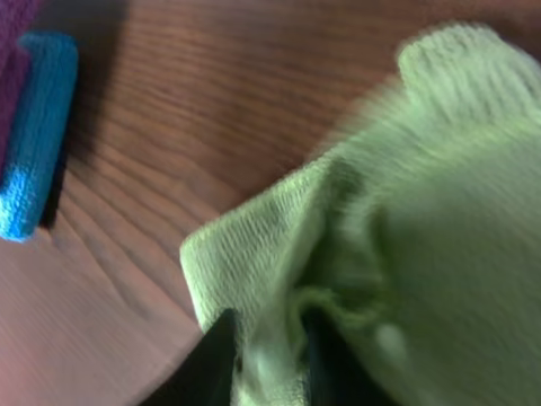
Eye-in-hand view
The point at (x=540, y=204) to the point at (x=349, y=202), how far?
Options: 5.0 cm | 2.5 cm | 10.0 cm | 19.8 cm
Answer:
5.0 cm
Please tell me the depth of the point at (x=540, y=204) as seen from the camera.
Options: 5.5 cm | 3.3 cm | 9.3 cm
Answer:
9.3 cm
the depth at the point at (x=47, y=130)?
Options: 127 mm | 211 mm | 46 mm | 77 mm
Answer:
211 mm
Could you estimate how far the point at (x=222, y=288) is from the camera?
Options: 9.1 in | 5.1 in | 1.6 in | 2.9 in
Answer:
5.1 in
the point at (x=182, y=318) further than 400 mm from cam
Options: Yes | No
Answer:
No
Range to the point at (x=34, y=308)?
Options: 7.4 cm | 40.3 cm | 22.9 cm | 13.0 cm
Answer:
22.9 cm
